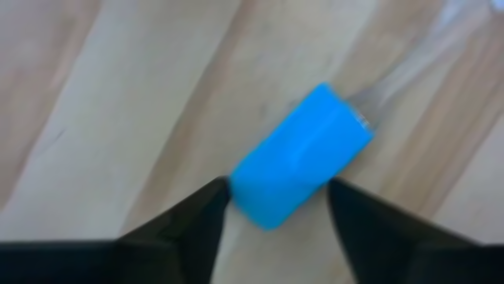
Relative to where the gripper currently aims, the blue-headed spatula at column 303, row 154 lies 0.009 metres to the right and 0.018 metres up.
